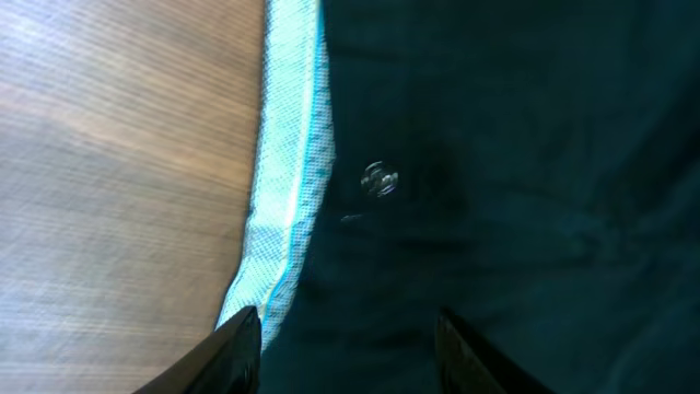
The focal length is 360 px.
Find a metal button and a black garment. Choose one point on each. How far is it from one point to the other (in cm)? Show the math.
Metal button: at (380, 176), depth ≈ 17.7 cm
Black garment: at (521, 102), depth ≈ 19.2 cm
Offset in the image plane ≈ 8.9 cm
Depth offset = 19.2 − 17.7 = 1.5 cm
Total distance = √(offset in the image plane² + depth offset²) = √(8.9² + 1.5²) = 9.0 cm
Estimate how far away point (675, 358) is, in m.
0.294
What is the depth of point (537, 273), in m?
0.226
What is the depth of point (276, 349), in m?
0.179
